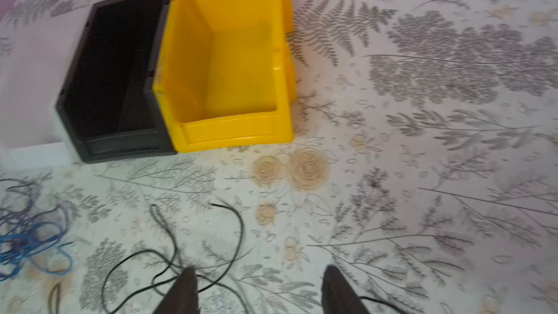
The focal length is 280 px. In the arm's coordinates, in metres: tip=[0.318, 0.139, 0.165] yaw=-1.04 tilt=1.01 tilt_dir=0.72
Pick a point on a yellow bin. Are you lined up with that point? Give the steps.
Yellow bin: at (224, 84)
Going straight down, the gripper lands at: (312, 287)
Gap right in the image ≈ -0.084 m
Gap up in the image ≈ 0.199 m
Image right, in the arm's axes = (cos(yaw), sin(yaw)) = (cos(-1.04), sin(-1.04)) = (0.506, -0.862)
Image up, in the arm's axes = (-sin(yaw), cos(yaw)) = (0.862, 0.506)
Move = gap right · image right + gap up · image up = -0.084 · (0.506, -0.862) + 0.199 · (0.862, 0.506) = (0.129, 0.173) m
Goal = tip + move = (0.318, 0.139) + (0.129, 0.173) = (0.447, 0.312) m
Length of the move = √(0.129² + 0.173²) = 0.216 m
Lined up (within 0.02 m)? 0.216 ≥ 0.02, so no
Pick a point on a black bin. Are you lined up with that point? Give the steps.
Black bin: at (107, 107)
Going straight down, the gripper lands at: (312, 287)
Gap right in the image ≈ -0.229 m
Gap up in the image ≈ 0.184 m
Image right, in the arm's axes = (cos(yaw), sin(yaw)) = (cos(-1.04), sin(-1.04)) = (0.506, -0.862)
Image up, in the arm's axes = (-sin(yaw), cos(yaw)) = (0.862, 0.506)
Move = gap right · image right + gap up · image up = -0.229 · (0.506, -0.862) + 0.184 · (0.862, 0.506) = (0.043, 0.291) m
Goal = tip + move = (0.318, 0.139) + (0.043, 0.291) = (0.361, 0.430) m
Length of the move = √(0.043² + 0.291²) = 0.294 m
Lined up (within 0.02 m)? 0.294 ≥ 0.02, so no
